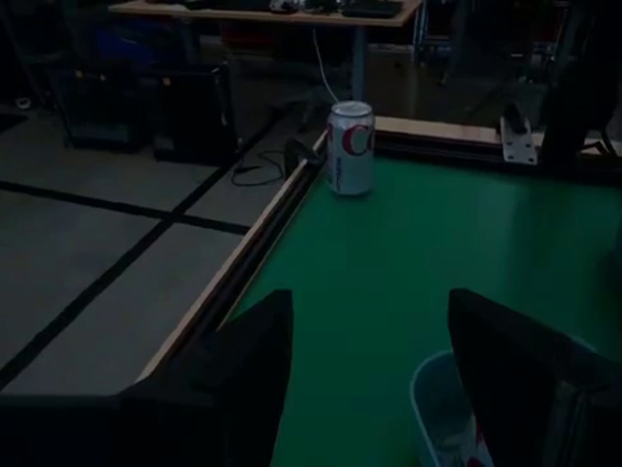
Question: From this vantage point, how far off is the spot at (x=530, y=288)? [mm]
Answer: 441mm, roughly.

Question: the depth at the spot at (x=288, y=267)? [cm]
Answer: The spot at (x=288, y=267) sits about 48.8cm away.

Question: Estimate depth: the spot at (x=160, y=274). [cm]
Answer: The camera is 174.4cm from the spot at (x=160, y=274).

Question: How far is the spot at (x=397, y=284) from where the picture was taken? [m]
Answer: About 0.457m.

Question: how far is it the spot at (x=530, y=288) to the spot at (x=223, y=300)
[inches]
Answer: The distance is about 12.9in.

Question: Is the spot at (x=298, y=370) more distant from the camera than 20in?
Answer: no

